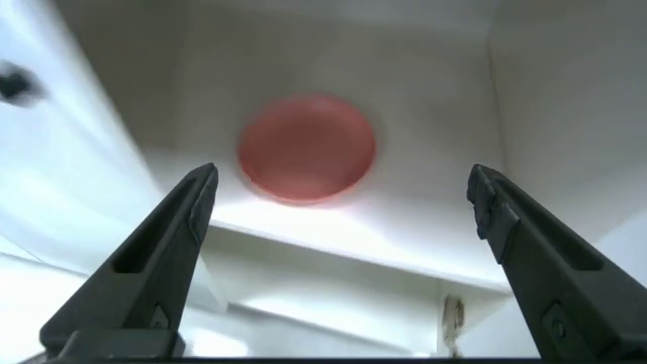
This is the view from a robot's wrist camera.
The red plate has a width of 17 cm.
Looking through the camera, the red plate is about 41 cm away.
